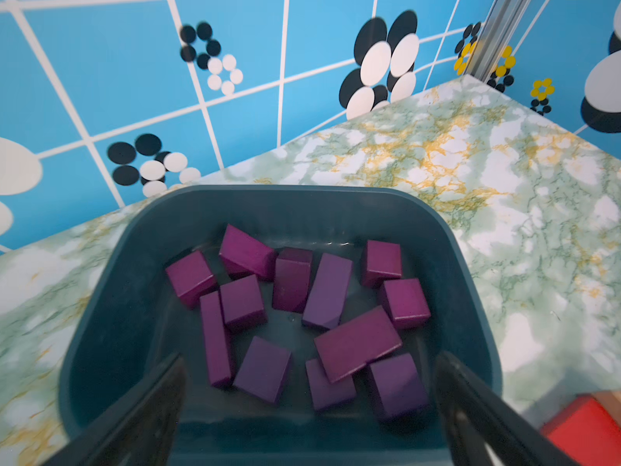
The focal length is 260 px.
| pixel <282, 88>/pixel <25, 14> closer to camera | pixel <25, 14> |
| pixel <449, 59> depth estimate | 45.2 centimetres |
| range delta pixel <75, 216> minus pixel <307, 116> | -8.8 centimetres |
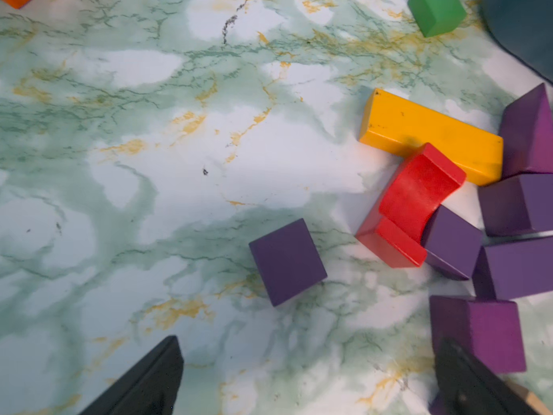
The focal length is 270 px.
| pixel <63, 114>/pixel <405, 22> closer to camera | pixel <63, 114> |
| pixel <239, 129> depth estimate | 15.8 centimetres |
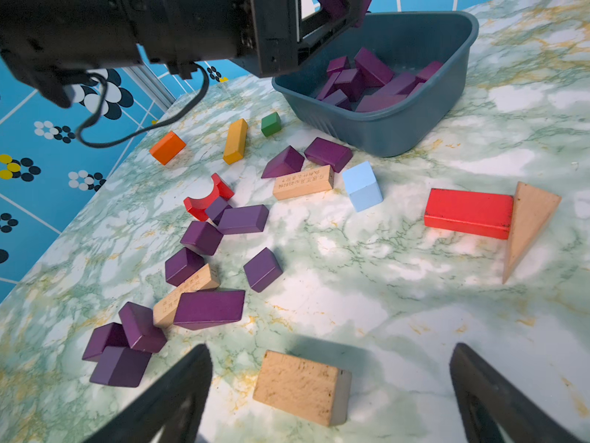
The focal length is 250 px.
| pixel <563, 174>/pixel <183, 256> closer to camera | pixel <563, 174> |
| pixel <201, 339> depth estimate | 25.6 centimetres |
